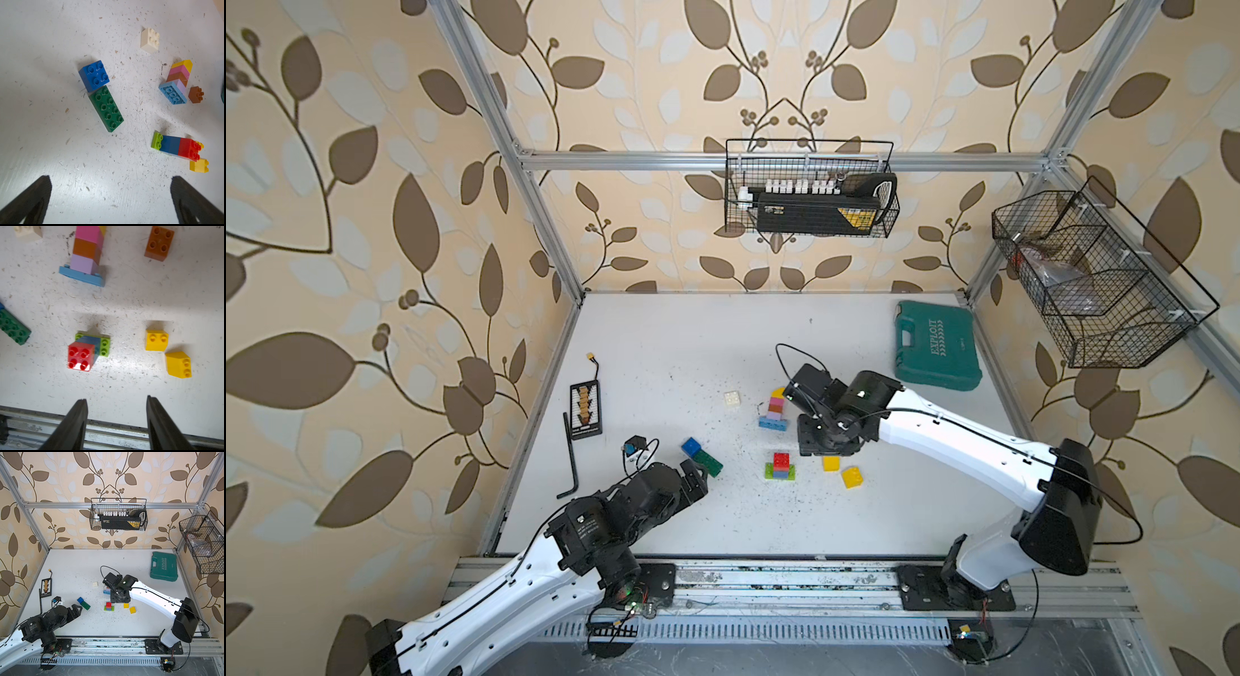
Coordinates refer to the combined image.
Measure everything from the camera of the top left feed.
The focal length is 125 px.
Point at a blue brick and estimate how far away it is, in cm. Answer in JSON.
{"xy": [94, 75], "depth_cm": 17.3}
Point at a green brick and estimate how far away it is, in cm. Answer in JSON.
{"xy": [105, 108], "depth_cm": 18.8}
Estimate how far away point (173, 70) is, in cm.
29.2
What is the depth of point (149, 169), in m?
0.253
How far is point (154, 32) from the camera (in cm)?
24.5
